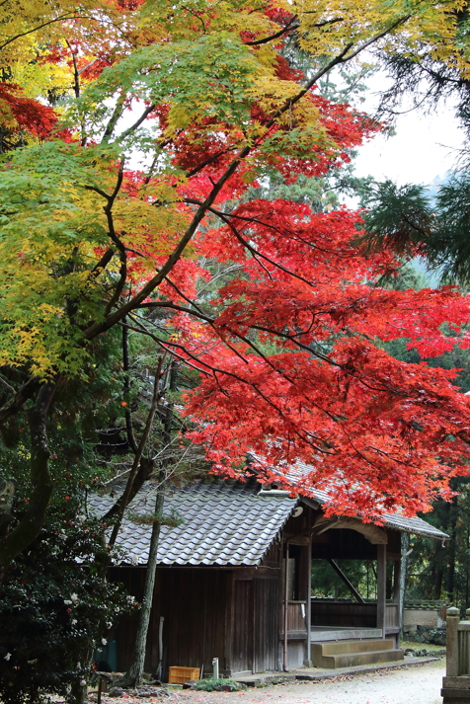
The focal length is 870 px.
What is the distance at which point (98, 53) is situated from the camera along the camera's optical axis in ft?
25.4

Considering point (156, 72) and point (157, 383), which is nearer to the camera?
point (156, 72)

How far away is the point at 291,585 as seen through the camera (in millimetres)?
20828

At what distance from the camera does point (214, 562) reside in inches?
637

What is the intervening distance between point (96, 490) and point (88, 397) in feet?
4.32

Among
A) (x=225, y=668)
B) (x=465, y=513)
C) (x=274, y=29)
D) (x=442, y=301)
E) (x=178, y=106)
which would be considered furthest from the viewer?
(x=465, y=513)

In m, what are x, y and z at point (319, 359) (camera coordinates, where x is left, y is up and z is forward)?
(-0.88, -0.08, 9.10)

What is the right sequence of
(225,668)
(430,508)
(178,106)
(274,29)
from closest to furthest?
(178,106)
(274,29)
(430,508)
(225,668)

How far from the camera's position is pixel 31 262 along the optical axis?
20.5ft

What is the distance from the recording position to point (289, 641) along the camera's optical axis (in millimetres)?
19614

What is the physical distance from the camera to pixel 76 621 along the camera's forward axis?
9372 mm

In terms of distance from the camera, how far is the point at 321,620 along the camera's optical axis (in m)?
26.1

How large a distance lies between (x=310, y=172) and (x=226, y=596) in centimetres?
1143

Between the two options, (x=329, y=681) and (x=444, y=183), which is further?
(x=329, y=681)

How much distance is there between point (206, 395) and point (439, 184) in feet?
10.4

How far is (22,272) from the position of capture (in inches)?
245

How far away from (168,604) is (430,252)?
11.9m

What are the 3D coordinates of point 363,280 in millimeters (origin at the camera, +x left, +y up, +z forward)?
(-1391, 766, 9423)

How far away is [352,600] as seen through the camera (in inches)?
1076

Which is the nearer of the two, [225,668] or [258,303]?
[258,303]

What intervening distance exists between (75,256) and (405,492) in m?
4.50

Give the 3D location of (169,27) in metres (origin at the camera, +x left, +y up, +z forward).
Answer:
(0.49, 2.43, 6.63)

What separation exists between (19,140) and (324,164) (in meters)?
3.43
